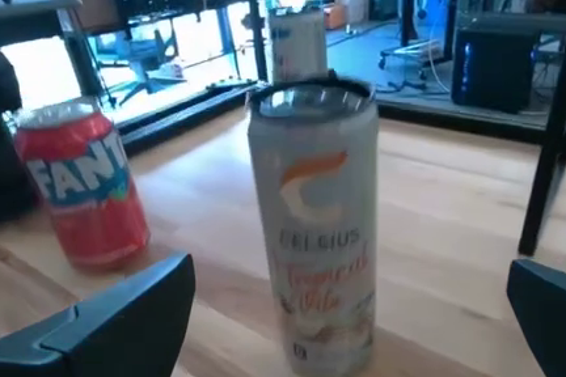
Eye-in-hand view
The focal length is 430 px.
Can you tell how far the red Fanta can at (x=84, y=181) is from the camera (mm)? 290 millimetres, roughly.
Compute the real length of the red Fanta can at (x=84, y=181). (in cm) Estimated 13 centimetres.
